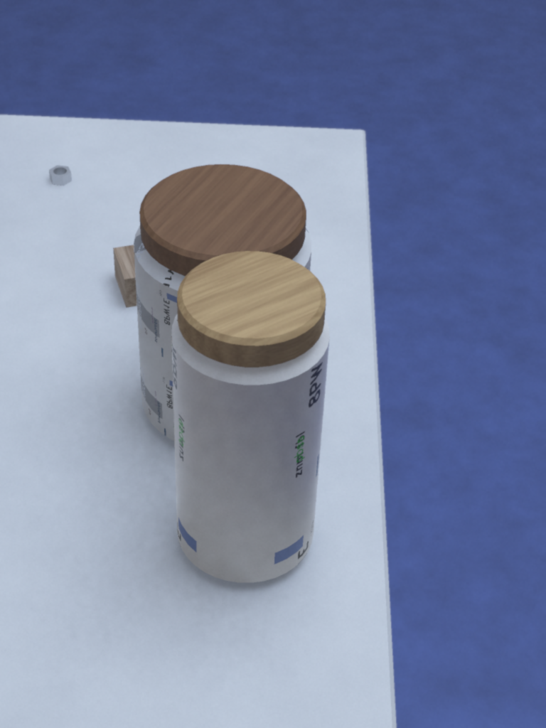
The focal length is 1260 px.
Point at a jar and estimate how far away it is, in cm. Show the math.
Position in the image: (248, 413)
Edges: (174, 416), (323, 416)
Size in pixels = 323 − 174 = 149 px
Physical size ≈ 6.2 cm
Depth = focal length × physical size ÷ size in pixels = 1260 × 6.2 ÷ 149 = 52.4 cm
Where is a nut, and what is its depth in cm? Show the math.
Position in the image: (60, 175)
Edges: (50, 175), (70, 175)
Size in pixels = 70 − 50 = 20 px
Physical size ≈ 1.3 cm
Depth = focal length × physical size ÷ size in pixels = 1260 × 1.3 ÷ 20 = 81.9 cm
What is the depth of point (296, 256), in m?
0.58
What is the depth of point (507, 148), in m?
2.33
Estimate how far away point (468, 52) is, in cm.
260.0
